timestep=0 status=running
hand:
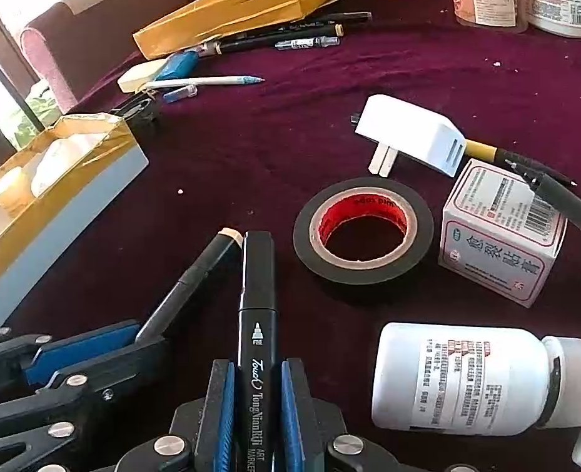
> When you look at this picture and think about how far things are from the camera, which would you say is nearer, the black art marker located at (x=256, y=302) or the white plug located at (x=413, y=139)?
the black art marker
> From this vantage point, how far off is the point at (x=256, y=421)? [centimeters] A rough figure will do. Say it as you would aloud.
ten centimetres
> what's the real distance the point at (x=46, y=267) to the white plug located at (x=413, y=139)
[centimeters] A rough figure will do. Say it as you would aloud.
twenty-four centimetres
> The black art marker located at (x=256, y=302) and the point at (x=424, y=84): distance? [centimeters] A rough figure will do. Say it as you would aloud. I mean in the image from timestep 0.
twenty-two centimetres
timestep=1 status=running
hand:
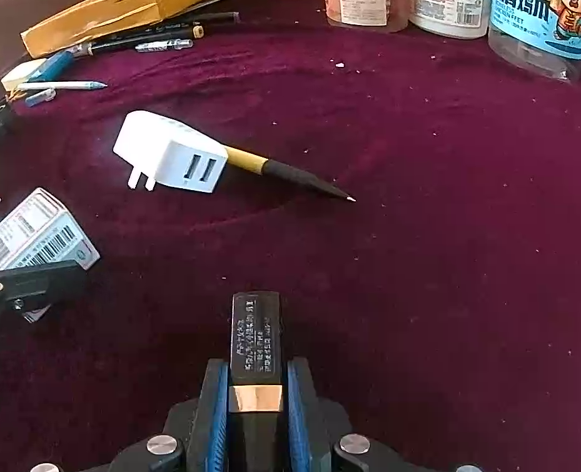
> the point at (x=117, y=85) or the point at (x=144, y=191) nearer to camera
the point at (x=144, y=191)
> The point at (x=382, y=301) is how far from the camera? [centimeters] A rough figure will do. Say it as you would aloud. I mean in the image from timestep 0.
fifteen centimetres
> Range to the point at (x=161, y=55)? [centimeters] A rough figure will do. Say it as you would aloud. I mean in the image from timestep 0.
forty-three centimetres
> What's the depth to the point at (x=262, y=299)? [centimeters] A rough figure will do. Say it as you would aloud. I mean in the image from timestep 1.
thirteen centimetres
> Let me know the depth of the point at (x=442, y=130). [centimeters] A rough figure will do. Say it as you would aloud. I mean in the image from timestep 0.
sixteen centimetres
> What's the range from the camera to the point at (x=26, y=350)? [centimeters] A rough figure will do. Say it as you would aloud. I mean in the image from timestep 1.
fourteen centimetres
